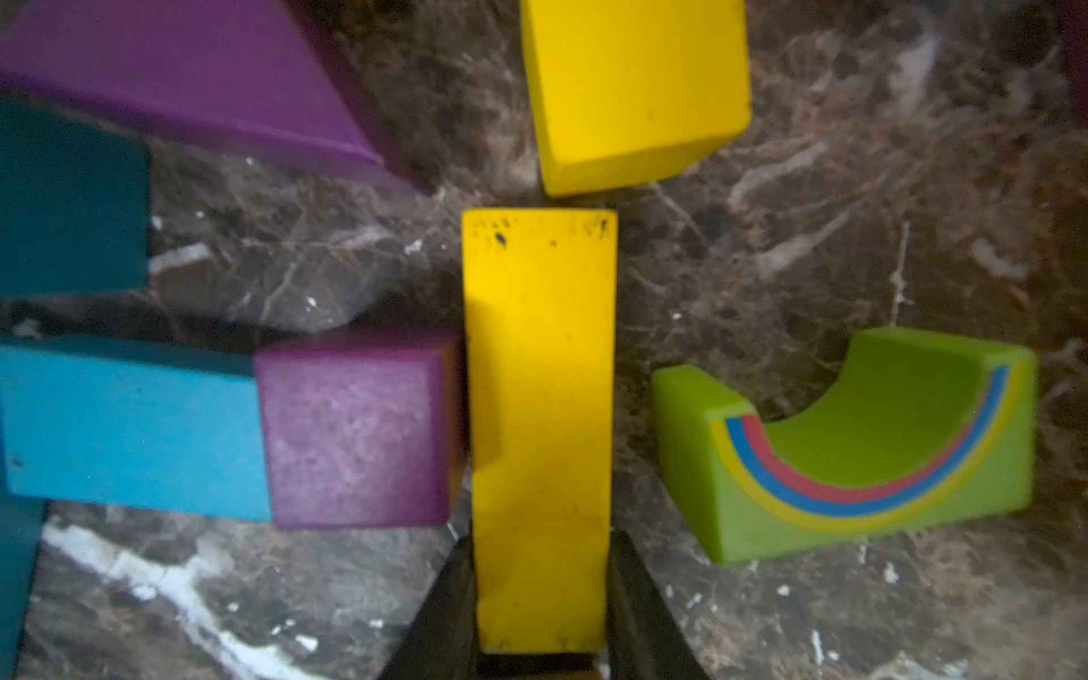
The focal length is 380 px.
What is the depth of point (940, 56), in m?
0.08
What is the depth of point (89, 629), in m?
0.10
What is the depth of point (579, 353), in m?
0.07
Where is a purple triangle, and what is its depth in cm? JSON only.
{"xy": [176, 77], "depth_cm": 5.2}
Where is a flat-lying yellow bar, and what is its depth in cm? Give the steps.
Position in the image: (539, 383)
Endpoints: (470, 433), (611, 433)
Size in the image = 611 - 470 = 141 px
Physical size ~ 2.9 cm
Depth = focal length * physical size / size in the image = 380 * 2.9 / 141 = 7.8 cm
